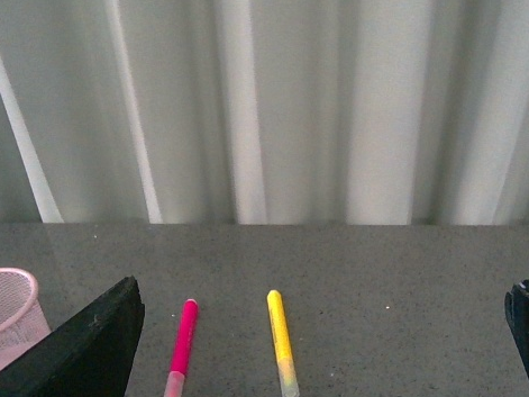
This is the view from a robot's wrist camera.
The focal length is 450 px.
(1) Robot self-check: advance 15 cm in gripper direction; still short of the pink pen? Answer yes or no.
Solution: yes
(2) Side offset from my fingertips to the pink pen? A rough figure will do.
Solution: 11 cm to the left
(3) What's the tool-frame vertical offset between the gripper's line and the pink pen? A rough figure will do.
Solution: 28 cm down
